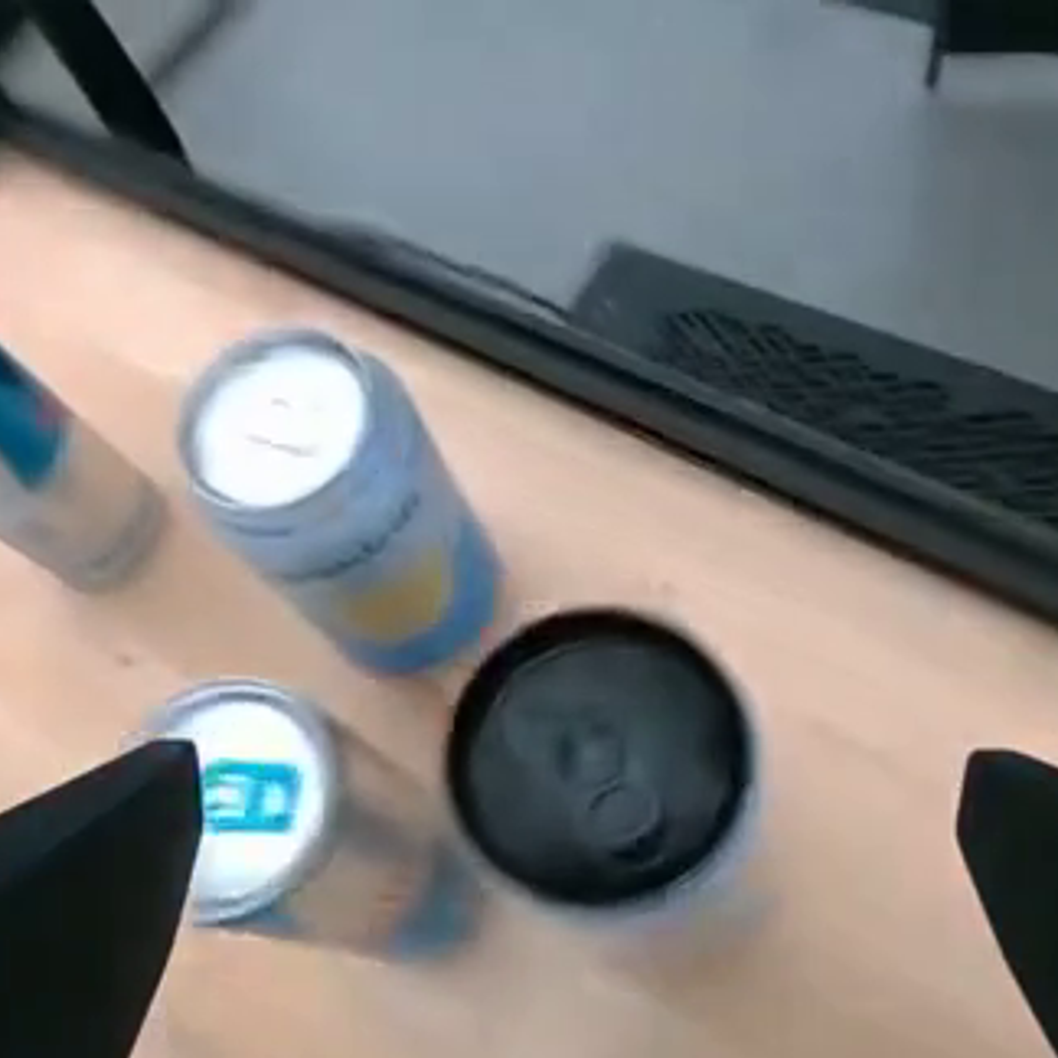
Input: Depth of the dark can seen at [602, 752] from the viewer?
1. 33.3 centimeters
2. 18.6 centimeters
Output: 2
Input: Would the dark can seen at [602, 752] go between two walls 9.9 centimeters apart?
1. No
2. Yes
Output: 2
